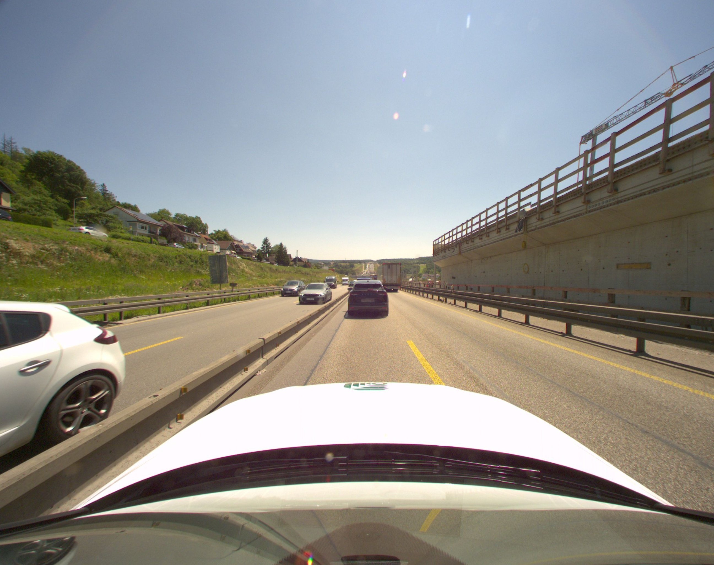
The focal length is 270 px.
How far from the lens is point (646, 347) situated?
6.05 m

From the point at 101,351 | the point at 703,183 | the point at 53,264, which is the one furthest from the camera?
the point at 53,264

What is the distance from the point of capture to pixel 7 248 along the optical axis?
70.6 feet

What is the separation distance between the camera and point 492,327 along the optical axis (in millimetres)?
8819

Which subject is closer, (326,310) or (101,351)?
(101,351)

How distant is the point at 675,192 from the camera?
24.8ft

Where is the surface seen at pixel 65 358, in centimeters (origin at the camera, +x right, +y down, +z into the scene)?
(-279, 72, 252)

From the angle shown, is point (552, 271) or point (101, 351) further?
point (552, 271)

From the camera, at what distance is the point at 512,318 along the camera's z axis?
36.1ft

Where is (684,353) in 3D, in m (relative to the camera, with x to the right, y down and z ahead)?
(6.64, 1.48, 5.49)

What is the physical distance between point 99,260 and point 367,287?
3501 cm

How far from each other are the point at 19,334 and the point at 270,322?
7.98m

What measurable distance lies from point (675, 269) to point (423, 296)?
708 inches

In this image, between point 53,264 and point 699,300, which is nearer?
point 699,300

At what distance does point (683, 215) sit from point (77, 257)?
141ft

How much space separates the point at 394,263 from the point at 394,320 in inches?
1052

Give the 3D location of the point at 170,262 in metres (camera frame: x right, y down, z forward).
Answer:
(-28.79, -2.71, 40.10)

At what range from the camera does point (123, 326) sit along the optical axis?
3.28 m

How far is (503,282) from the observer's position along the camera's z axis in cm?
1887

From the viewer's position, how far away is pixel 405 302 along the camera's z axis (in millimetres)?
19056

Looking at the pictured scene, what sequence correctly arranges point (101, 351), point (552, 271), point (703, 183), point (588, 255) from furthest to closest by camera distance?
point (552, 271) → point (588, 255) → point (703, 183) → point (101, 351)

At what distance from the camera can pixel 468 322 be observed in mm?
9865

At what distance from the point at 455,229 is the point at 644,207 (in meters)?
17.6
